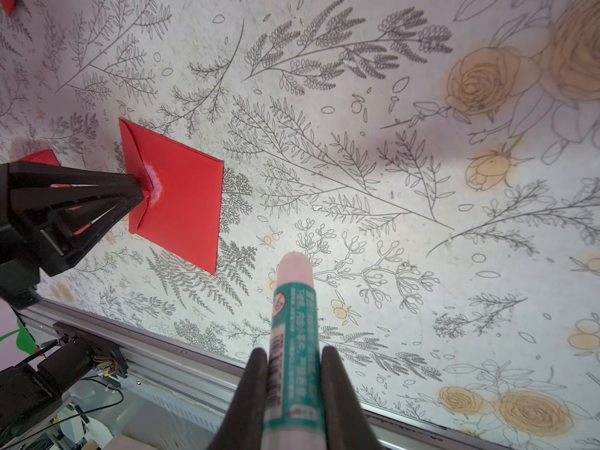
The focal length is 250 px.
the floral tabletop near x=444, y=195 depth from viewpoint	5.3 in.
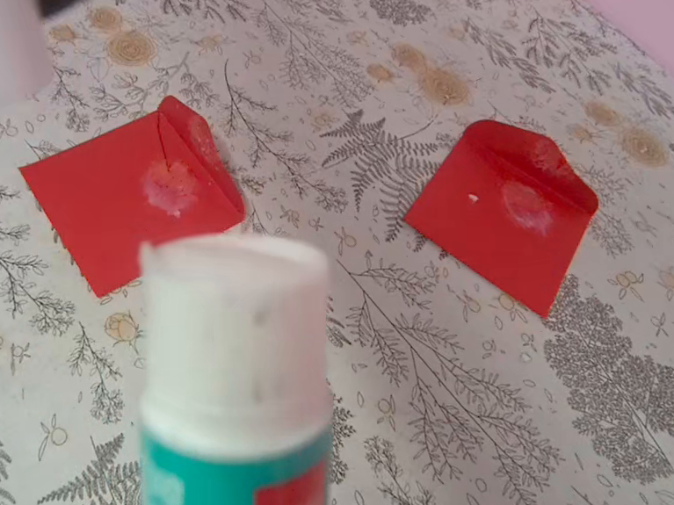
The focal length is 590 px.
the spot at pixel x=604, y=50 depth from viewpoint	23.8 in.
